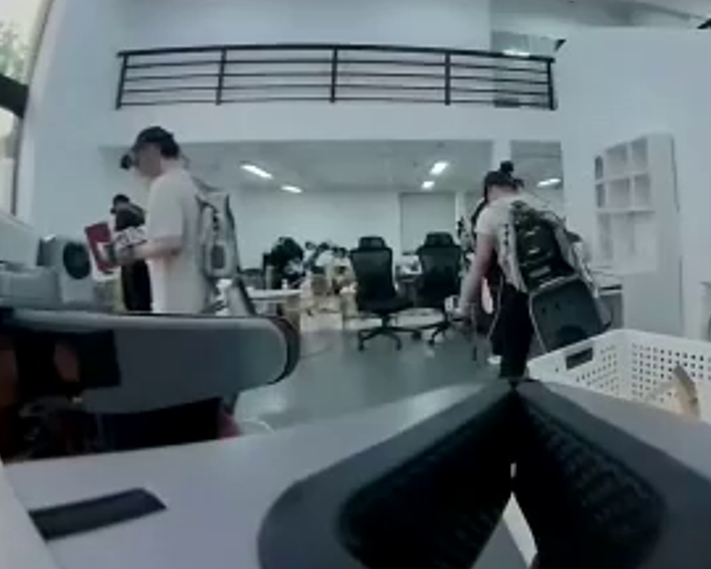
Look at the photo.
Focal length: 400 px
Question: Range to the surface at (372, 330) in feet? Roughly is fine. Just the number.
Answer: 15

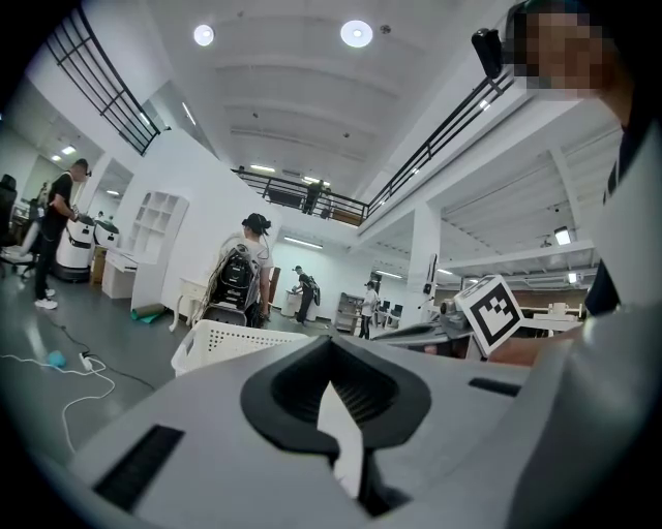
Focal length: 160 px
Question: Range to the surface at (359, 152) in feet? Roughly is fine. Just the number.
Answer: 16

